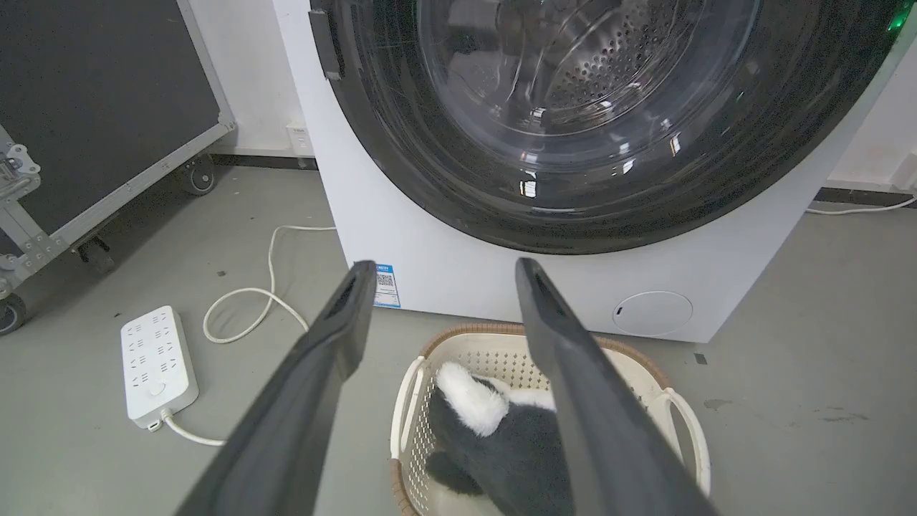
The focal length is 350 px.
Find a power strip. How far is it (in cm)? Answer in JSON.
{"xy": [154, 361], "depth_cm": 58.7}
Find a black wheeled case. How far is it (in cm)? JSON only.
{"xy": [92, 92], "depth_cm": 68.8}
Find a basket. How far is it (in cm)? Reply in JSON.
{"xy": [473, 355], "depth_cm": 47.8}
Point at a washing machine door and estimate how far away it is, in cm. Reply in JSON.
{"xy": [443, 165], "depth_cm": 40.8}
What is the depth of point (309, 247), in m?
0.85
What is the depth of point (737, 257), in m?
0.45
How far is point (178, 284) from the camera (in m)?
0.77
